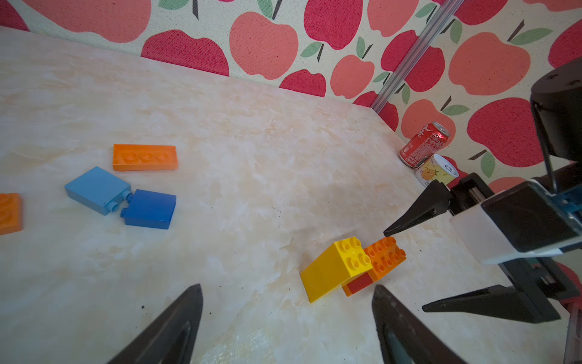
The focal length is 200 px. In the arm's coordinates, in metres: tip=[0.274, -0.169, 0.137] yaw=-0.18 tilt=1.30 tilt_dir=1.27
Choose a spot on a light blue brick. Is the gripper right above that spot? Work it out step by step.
Light blue brick: at (98, 188)
Spot straight below the gripper: (228, 345)
Gap right in the image ≈ -0.153 m
Gap up in the image ≈ 0.103 m
Image right, in the arm's axes = (cos(yaw), sin(yaw)) = (cos(-0.18), sin(-0.18)) = (0.984, -0.179)
Image up, in the arm's axes = (-sin(yaw), cos(yaw)) = (0.179, 0.984)
Move = gap right · image right + gap up · image up = -0.153 · (0.984, -0.179) + 0.103 · (0.179, 0.984) = (-0.132, 0.129) m
New position = tip + move = (0.274, -0.169) + (-0.132, 0.129) = (0.142, -0.040) m
Length of the move = √((-0.132)² + 0.129²) = 0.185 m
Lined up (within 0.02 m)? 0.185 ≥ 0.02, so no
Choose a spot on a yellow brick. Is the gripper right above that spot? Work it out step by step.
Yellow brick: at (344, 261)
Spot straight below the gripper: (228, 345)
Gap right in the image ≈ 0.080 m
Gap up in the image ≈ 0.052 m
Image right, in the arm's axes = (cos(yaw), sin(yaw)) = (cos(-0.18), sin(-0.18)) = (0.984, -0.179)
Image up, in the arm's axes = (-sin(yaw), cos(yaw)) = (0.179, 0.984)
Move = gap right · image right + gap up · image up = 0.080 · (0.984, -0.179) + 0.052 · (0.179, 0.984) = (0.088, 0.037) m
New position = tip + move = (0.274, -0.169) + (0.088, 0.037) = (0.362, -0.132) m
Length of the move = √(0.088² + 0.037²) = 0.095 m
Lined up (within 0.02 m)? 0.095 ≥ 0.02, so no
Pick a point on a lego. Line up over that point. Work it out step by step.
Lego: at (134, 157)
Spot straight below the gripper: (228, 345)
Gap right in the image ≈ -0.145 m
Gap up in the image ≈ 0.155 m
Image right, in the arm's axes = (cos(yaw), sin(yaw)) = (cos(-0.18), sin(-0.18)) = (0.984, -0.179)
Image up, in the arm's axes = (-sin(yaw), cos(yaw)) = (0.179, 0.984)
Move = gap right · image right + gap up · image up = -0.145 · (0.984, -0.179) + 0.155 · (0.179, 0.984) = (-0.115, 0.178) m
New position = tip + move = (0.274, -0.169) + (-0.115, 0.178) = (0.159, 0.009) m
Length of the move = √((-0.115)² + 0.178²) = 0.212 m
Already lined up (within 0.02 m)? 0.212 ≥ 0.02, so no
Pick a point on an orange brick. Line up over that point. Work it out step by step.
Orange brick: at (385, 254)
Spot straight below the gripper: (228, 345)
Gap right in the image ≈ 0.157 m
Gap up in the image ≈ 0.081 m
Image right, in the arm's axes = (cos(yaw), sin(yaw)) = (cos(-0.18), sin(-0.18)) = (0.984, -0.179)
Image up, in the arm's axes = (-sin(yaw), cos(yaw)) = (0.179, 0.984)
Move = gap right · image right + gap up · image up = 0.157 · (0.984, -0.179) + 0.081 · (0.179, 0.984) = (0.169, 0.052) m
New position = tip + move = (0.274, -0.169) + (0.169, 0.052) = (0.443, -0.117) m
Length of the move = √(0.169² + 0.052²) = 0.177 m
Already lined up (within 0.02 m)? 0.177 ≥ 0.02, so no
